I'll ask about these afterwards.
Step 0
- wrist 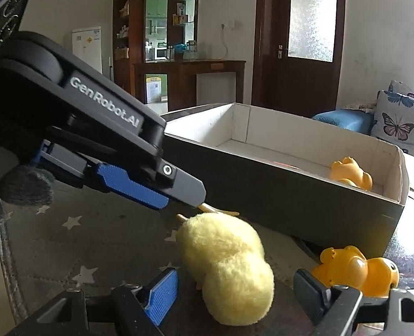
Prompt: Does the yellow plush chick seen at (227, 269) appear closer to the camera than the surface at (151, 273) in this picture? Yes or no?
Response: Yes.

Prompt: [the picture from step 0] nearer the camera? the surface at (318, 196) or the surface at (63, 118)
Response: surface at (63, 118)

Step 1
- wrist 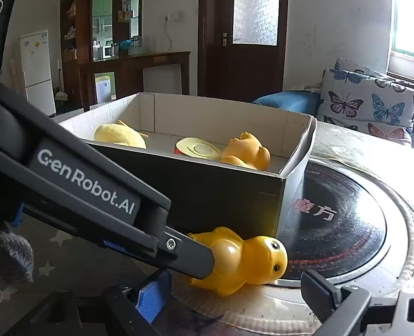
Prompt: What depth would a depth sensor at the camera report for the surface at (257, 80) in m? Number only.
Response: 2.272

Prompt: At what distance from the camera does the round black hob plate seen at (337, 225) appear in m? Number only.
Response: 0.228

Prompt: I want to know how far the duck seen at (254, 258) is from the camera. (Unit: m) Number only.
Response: 0.152

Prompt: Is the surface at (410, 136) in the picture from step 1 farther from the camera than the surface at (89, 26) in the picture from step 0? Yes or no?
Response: No.

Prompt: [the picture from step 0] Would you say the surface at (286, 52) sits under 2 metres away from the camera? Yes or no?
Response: No.

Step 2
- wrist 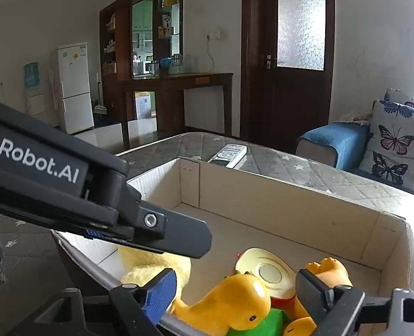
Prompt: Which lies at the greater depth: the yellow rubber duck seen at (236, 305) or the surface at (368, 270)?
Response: surface at (368, 270)

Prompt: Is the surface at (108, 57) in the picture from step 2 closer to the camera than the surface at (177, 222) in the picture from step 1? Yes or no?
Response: No.

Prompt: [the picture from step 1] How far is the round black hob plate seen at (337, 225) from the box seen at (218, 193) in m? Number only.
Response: 0.125

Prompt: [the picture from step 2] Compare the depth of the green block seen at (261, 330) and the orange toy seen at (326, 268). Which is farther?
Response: orange toy

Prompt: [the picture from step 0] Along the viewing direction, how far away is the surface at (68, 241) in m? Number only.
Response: 0.239

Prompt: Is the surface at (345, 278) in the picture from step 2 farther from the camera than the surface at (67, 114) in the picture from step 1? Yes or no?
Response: No.

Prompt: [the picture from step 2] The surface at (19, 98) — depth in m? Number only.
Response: 3.314

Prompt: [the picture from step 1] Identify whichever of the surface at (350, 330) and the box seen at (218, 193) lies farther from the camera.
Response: box seen at (218, 193)

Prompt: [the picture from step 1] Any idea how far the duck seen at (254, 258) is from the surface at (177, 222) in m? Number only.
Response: 0.092

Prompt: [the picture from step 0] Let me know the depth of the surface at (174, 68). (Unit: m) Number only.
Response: 2.176

